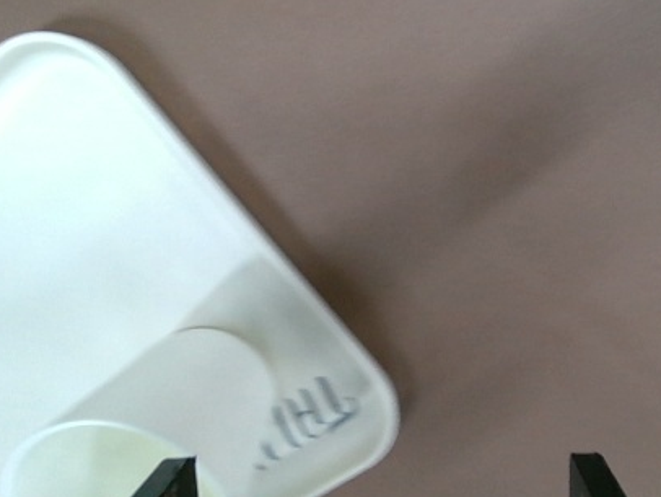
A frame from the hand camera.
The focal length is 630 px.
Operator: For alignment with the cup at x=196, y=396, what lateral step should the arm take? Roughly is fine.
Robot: Estimate: 3 in left.
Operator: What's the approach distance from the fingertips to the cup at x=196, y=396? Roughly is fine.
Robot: Close to 2 in.
